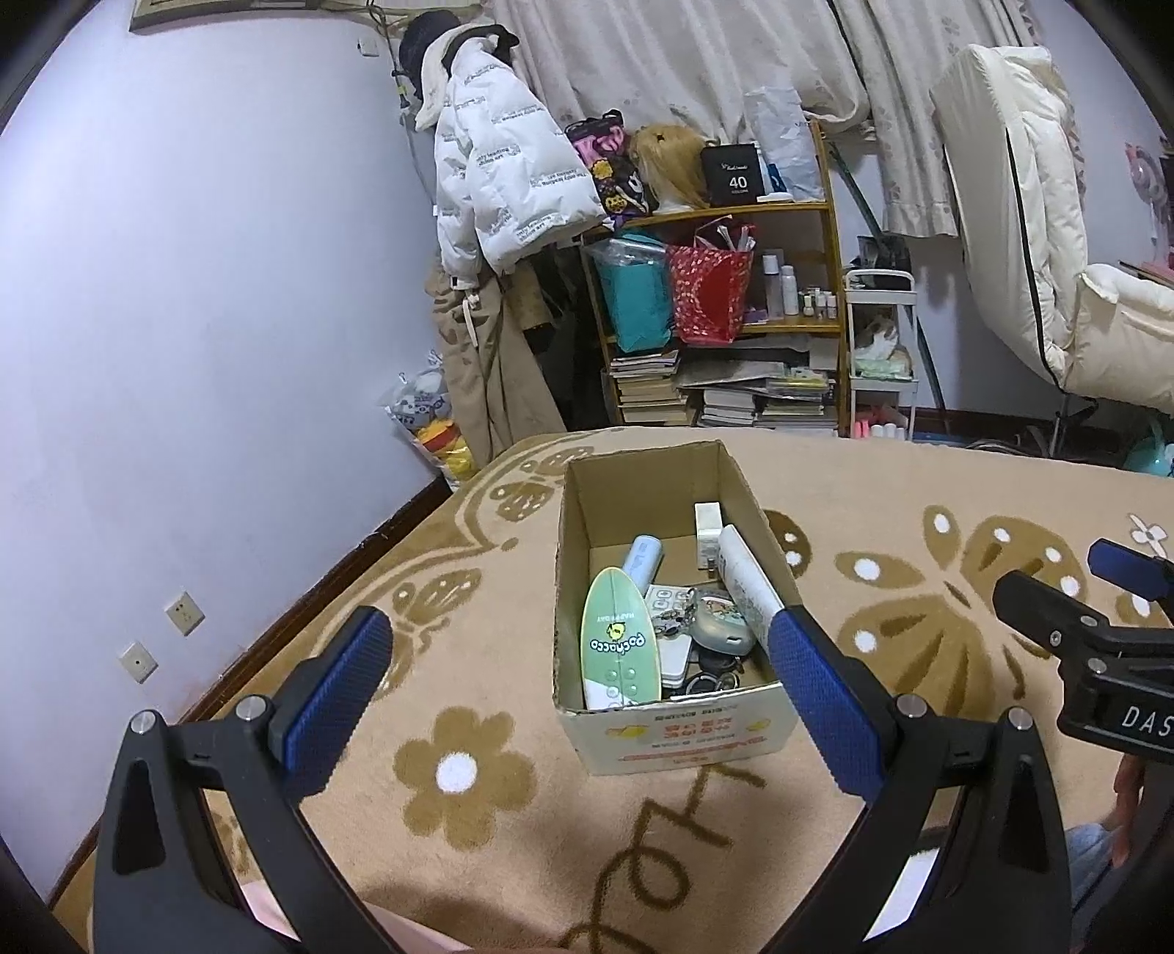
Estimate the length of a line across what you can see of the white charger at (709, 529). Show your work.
Real size ≈ 6.4 cm
Edges: (708, 502), (712, 570)
Size in pixels = √((712 − 708)² + (570 − 502)²) = 68 px
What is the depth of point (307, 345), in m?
1.05
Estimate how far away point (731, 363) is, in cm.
120.6
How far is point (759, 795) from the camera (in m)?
0.23
